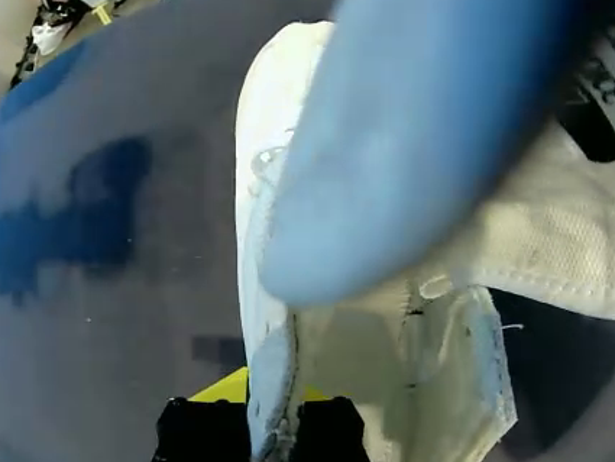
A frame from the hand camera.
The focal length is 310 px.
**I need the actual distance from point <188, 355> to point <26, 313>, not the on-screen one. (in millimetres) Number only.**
190

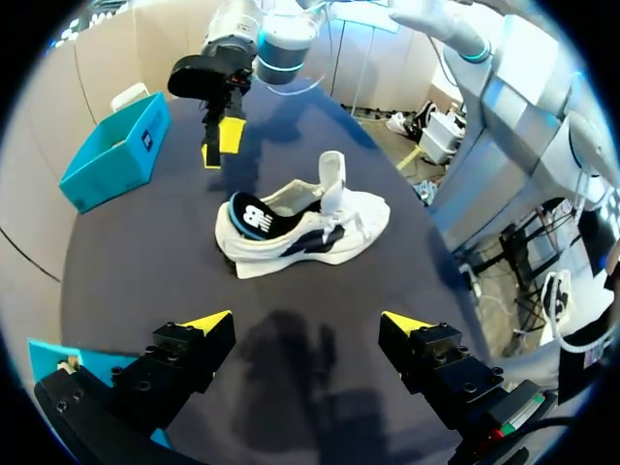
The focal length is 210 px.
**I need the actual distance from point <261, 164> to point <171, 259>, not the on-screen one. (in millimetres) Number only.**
283

